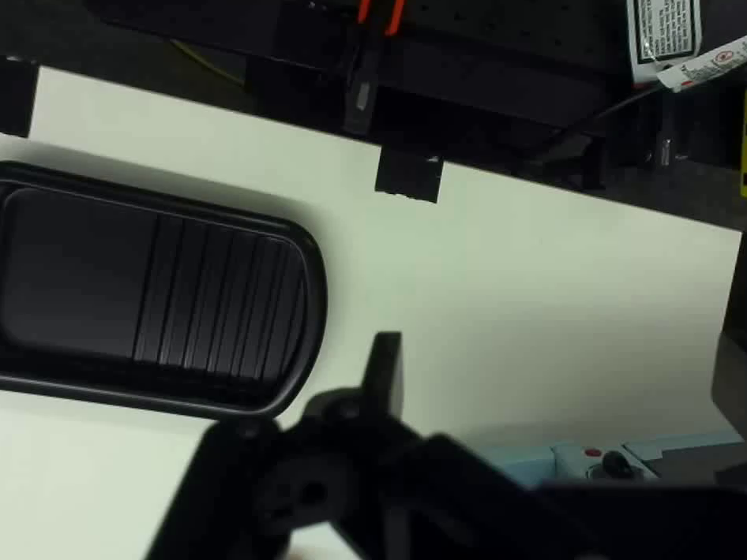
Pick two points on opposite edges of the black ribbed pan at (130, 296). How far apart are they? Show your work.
True span ≈ 15.6 cm
Opposite edges: (112, 403), (142, 190)
Span in the image = √((142 − 112)² + (403 − 190)²) = 215 px
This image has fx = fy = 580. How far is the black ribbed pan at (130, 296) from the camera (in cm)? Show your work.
Distance from the camera = focal length × true span ÷ span in the image = 580 × 15.6 ÷ 215 = 42.1 cm
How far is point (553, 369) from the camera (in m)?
0.501
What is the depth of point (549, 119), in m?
0.460
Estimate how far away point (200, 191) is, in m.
0.437
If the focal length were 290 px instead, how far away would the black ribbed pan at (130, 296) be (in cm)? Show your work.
Distance from the camera = focal length × true span ÷ span in the image = 290 × 15.6 ÷ 215 = 21.0 cm
